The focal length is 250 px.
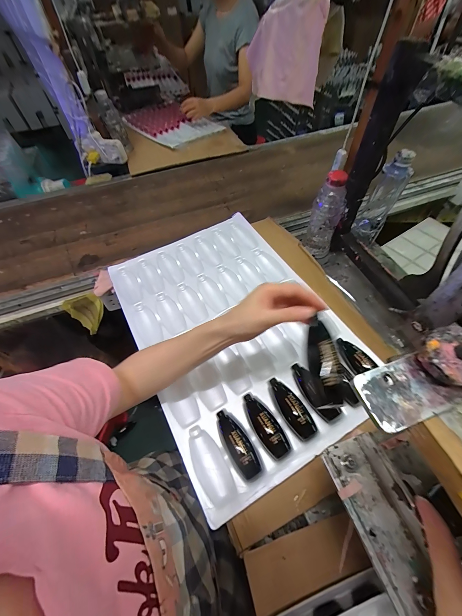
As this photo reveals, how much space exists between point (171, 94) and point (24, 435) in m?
1.65

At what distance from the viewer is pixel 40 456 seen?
19.7cm

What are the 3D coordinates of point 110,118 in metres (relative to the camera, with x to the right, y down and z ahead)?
(-0.449, -0.707, 0.942)

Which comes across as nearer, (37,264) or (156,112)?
(37,264)

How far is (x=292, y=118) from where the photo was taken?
2225mm

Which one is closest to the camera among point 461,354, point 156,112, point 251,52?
point 461,354

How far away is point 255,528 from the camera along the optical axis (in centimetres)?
35.4

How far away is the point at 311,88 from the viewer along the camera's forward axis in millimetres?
418

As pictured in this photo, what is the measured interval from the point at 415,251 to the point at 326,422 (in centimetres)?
73.1

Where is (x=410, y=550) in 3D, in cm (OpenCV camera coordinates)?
(15.8, 21.4, 22.3)

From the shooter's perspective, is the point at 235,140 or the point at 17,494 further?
the point at 235,140

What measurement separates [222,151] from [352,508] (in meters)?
1.14

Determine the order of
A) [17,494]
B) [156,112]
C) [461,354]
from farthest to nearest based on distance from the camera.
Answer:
1. [156,112]
2. [17,494]
3. [461,354]

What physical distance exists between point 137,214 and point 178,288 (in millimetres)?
447

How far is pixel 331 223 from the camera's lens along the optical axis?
560 mm

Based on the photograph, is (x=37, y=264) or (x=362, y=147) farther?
(x=37, y=264)

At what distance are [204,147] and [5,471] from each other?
115.0cm

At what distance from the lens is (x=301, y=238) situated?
0.80m

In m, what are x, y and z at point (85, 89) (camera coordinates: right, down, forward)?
(-0.495, -0.742, 0.860)

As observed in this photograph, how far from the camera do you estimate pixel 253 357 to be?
48.3 cm

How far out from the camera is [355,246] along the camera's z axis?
58.5cm

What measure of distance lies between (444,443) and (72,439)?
0.28 metres

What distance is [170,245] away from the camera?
64.9 cm
